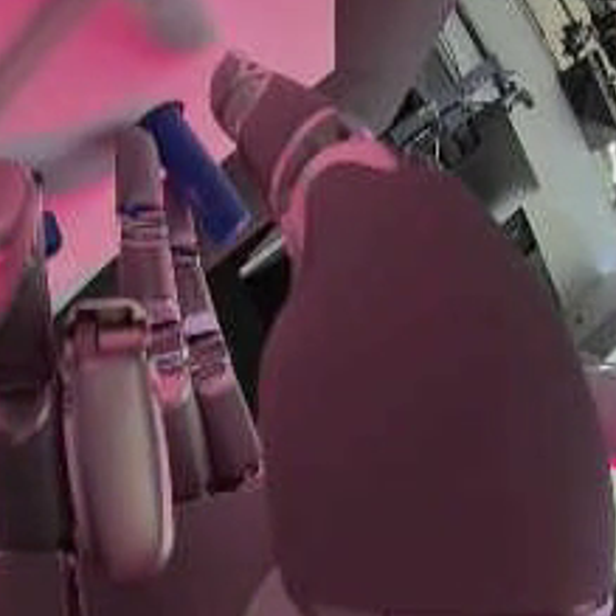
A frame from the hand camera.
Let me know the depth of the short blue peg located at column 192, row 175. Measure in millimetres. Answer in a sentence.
The estimated depth of the short blue peg located at column 192, row 175 from the camera is 114 mm.

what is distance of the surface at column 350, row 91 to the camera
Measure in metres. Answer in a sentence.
The surface at column 350, row 91 sits 0.287 m from the camera.

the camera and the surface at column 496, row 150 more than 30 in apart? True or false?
true

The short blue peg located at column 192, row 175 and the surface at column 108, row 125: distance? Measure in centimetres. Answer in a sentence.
The direct distance between the short blue peg located at column 192, row 175 and the surface at column 108, row 125 works out to 3.1 cm.

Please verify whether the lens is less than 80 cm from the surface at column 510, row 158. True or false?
false

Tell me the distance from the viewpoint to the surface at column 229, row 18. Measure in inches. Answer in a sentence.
From the viewpoint of this photo, the surface at column 229, row 18 is 4.2 in away.

